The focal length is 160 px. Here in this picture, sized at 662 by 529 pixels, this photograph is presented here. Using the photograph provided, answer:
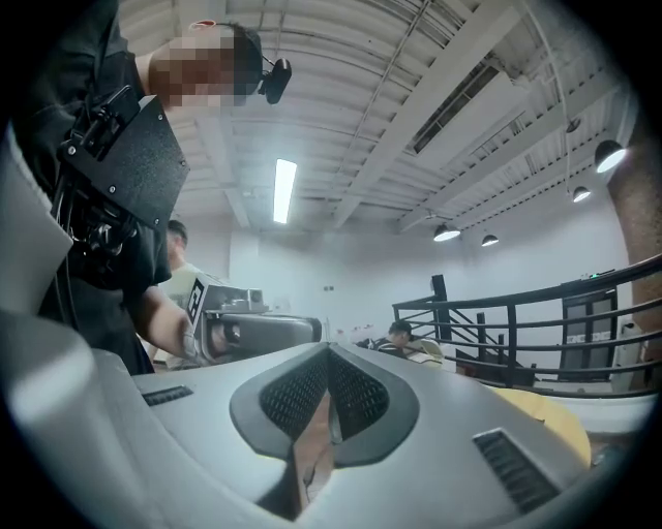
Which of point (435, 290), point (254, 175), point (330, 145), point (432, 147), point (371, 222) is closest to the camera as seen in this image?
point (432, 147)

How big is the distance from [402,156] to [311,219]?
2828 mm

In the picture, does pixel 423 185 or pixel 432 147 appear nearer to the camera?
pixel 432 147

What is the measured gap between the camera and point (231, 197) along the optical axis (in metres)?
2.536

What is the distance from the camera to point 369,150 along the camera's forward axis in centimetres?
235.9

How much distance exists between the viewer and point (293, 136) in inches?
79.28

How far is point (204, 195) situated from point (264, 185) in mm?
1547

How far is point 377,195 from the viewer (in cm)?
383.1

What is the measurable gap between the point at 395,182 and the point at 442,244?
4.350 meters

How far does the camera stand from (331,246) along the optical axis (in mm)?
4448

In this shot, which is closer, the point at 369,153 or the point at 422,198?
the point at 369,153

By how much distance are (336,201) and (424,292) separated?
14.195 ft

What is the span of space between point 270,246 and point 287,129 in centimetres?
278.0

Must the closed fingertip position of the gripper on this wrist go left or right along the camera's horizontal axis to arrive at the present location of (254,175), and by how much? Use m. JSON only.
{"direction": "left", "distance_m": 1.438}

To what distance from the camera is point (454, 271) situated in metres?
5.840

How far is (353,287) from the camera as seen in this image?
172.97 inches

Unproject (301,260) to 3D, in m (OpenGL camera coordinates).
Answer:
(-0.713, 0.188, -4.156)

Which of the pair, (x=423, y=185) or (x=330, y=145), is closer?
(x=330, y=145)

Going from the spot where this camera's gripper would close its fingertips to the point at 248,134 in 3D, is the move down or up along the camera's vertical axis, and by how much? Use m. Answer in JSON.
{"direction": "up", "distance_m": 2.115}

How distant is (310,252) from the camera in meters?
4.260

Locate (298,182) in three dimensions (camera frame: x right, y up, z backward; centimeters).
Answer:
(-63.0, 182.3, -305.3)

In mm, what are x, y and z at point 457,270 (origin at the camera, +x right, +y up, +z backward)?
(5889, -104, -5922)

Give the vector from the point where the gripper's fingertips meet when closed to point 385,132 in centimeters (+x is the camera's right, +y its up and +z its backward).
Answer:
(91.6, 220.6, -184.1)

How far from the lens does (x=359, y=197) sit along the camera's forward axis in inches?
125.42

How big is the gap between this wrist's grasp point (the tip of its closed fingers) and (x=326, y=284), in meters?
4.130

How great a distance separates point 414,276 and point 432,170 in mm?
3414

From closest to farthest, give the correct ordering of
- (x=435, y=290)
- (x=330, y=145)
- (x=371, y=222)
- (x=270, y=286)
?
(x=330, y=145) < (x=435, y=290) < (x=270, y=286) < (x=371, y=222)
